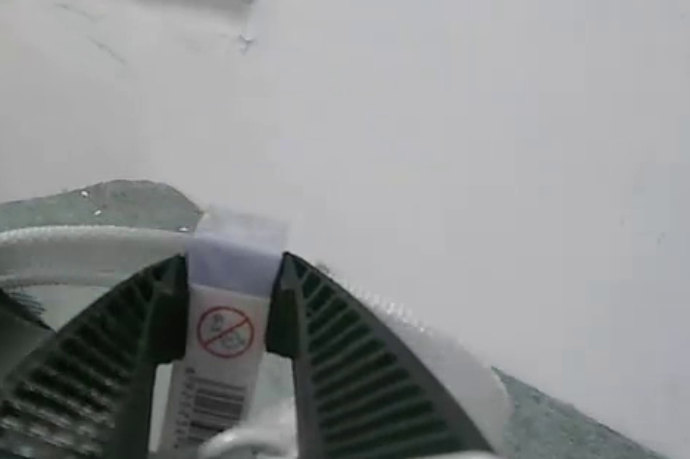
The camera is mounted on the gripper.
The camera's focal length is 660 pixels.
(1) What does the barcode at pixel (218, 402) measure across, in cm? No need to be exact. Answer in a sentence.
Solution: The barcode at pixel (218, 402) has a width of 1 cm.
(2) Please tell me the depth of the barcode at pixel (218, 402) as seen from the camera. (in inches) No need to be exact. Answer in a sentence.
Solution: From where the picture was taken, the barcode at pixel (218, 402) is about 5 in away.
